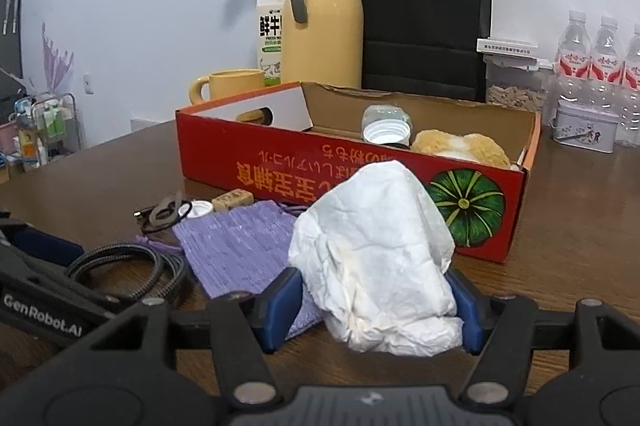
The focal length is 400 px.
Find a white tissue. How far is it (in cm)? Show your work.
Position in the image: (373, 247)
Opposite edges: (321, 309), (449, 233)
Apparent size = √((449 − 321)² + (309 − 233)²) = 149 px
Actual size ≈ 5.1 cm
Depth = focal length × actual size / apparent size = 400 × 5.1 / 149 = 13.7 cm
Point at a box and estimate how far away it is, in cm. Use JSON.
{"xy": [290, 141], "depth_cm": 30.2}
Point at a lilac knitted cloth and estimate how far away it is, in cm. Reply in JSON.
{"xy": [240, 247], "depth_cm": 26.4}
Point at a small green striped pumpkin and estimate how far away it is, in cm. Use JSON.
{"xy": [468, 199], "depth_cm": 25.8}
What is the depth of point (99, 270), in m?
0.226
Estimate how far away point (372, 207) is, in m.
0.136
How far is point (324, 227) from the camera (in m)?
0.141
